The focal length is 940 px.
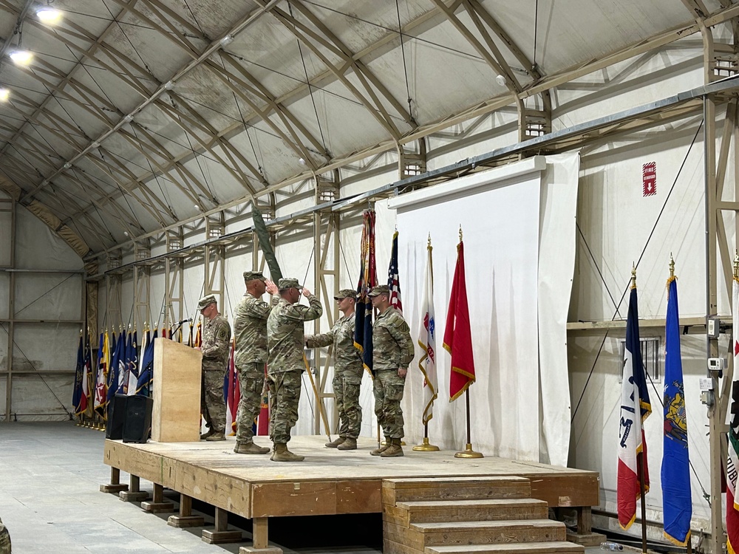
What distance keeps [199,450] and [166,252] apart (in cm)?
1122

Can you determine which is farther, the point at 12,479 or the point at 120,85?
the point at 120,85

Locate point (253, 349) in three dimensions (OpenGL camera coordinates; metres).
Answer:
(-1.04, -0.65, -8.41)

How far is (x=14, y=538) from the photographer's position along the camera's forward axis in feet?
23.1

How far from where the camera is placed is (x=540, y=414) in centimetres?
823

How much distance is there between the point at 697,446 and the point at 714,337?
0.92 meters

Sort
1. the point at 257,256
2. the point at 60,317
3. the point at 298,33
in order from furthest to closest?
the point at 60,317, the point at 257,256, the point at 298,33

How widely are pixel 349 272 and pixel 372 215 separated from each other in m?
2.38

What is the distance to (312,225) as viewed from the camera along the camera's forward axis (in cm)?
1365

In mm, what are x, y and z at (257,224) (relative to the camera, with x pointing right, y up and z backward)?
(-940, 444, -7922)

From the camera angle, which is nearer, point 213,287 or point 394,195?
point 394,195

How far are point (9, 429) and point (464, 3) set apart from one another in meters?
15.7

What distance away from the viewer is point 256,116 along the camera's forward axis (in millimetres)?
13359

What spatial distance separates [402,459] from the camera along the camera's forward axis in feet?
26.3

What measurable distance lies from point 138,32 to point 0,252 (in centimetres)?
1258

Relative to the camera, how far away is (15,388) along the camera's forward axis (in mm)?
23688

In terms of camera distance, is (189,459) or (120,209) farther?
(120,209)

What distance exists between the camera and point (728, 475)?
621 centimetres

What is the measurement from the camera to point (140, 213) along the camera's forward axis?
20469mm

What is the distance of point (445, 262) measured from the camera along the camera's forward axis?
9.70 metres

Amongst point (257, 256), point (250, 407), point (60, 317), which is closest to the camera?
point (250, 407)

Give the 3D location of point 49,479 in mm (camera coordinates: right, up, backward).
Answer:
(-3775, -2382, -11117)

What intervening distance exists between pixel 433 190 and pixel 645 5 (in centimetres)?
314
